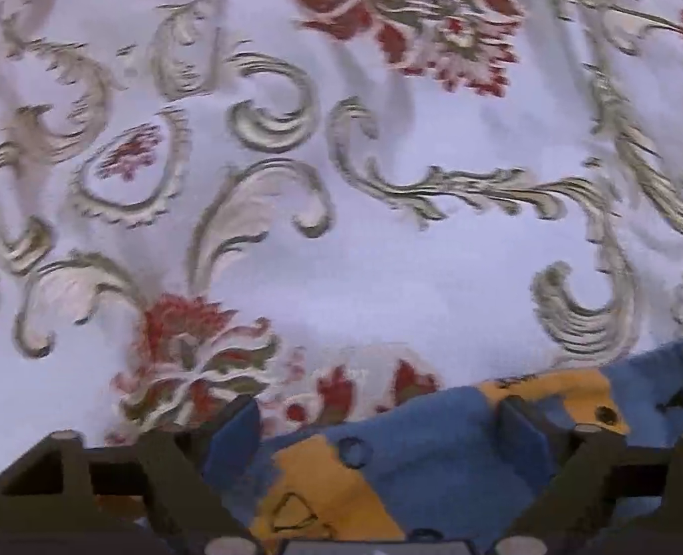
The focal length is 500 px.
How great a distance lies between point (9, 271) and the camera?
190 millimetres

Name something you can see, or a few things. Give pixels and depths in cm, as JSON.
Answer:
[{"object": "floral bedspread", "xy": [405, 237], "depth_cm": 21.2}]

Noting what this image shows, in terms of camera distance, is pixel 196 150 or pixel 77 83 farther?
pixel 77 83

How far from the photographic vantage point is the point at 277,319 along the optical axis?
19.1cm

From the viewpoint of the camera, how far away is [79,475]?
7.3cm

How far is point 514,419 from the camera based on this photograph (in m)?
0.120

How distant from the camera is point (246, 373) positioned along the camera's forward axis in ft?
0.586

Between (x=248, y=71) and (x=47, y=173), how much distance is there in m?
0.119

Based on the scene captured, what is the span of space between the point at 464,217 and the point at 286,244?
78 millimetres

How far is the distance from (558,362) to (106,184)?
201mm

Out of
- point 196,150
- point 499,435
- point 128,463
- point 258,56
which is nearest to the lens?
point 128,463

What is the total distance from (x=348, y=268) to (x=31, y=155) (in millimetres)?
180

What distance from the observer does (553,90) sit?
0.811 feet

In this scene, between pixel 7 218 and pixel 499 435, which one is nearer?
pixel 499 435

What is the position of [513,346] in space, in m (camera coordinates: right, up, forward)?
(0.060, -0.024, 0.164)

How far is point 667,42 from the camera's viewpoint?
0.849 feet

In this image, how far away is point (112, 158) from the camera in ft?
0.704

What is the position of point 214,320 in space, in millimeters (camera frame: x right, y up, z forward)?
(-51, -17, 192)
